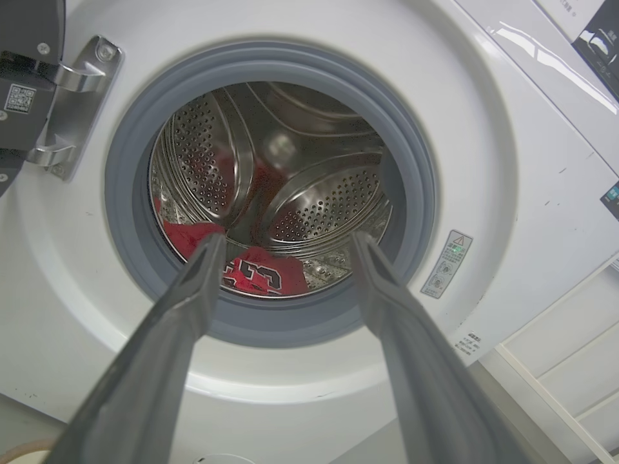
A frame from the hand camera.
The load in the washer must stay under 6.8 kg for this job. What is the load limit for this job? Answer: 6.8 kg
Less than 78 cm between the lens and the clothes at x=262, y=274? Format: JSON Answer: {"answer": true}
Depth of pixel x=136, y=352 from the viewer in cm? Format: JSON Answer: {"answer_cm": 6.5}
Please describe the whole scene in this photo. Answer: Two grey gripper fingers point toward the open round drum of a white front-loading washing machine. Red fabric with dark and white lettering lies at the bottom of the shiny, perforated metal drum. The open door's metal hinge is at the upper left, and small labels are stuck on the machine's front.
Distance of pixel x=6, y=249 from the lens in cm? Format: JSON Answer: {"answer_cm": 30.9}
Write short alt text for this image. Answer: A gripper reaches toward red fabric inside an open front-loading washing machine.
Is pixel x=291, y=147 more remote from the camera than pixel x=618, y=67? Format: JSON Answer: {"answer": true}
